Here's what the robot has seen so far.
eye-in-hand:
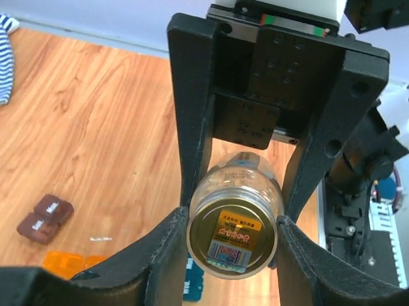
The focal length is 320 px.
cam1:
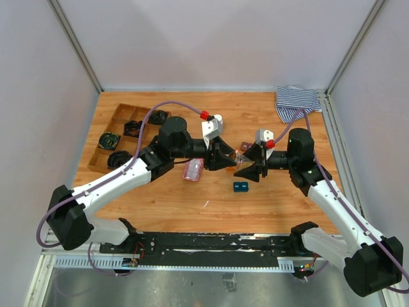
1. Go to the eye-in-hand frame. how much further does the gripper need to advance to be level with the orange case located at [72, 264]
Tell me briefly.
Looks like 7.0 cm.
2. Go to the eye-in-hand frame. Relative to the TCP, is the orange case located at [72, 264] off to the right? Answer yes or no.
No
